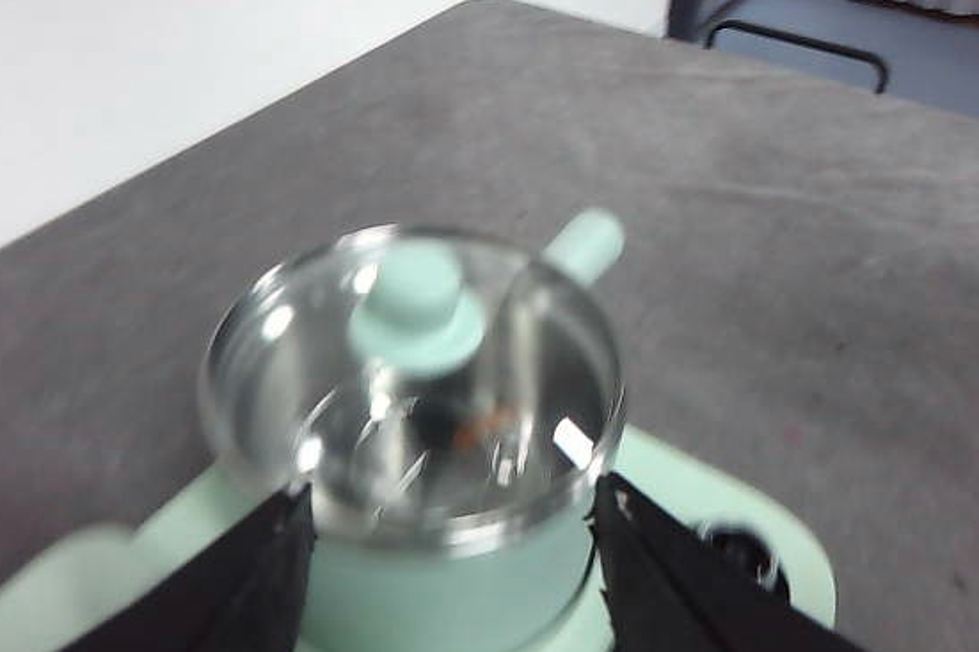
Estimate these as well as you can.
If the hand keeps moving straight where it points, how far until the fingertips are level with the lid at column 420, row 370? 15.4 centimetres
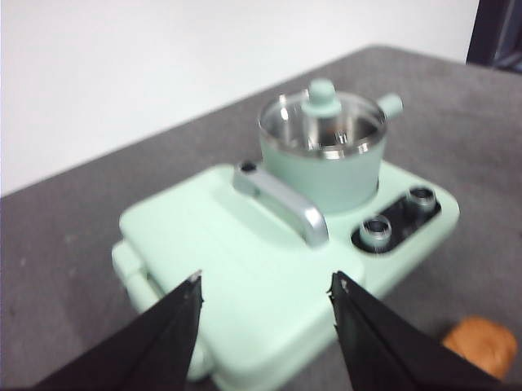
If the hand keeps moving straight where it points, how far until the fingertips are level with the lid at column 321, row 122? 34.2 centimetres
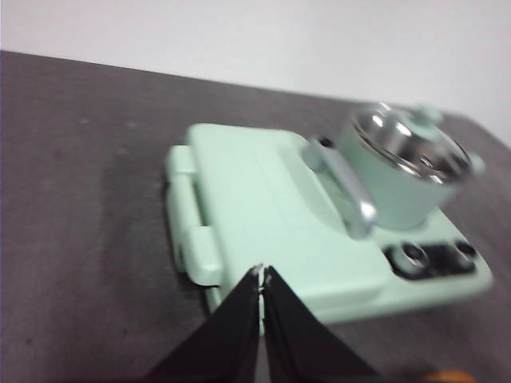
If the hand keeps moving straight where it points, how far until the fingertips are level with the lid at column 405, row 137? 33.2 centimetres
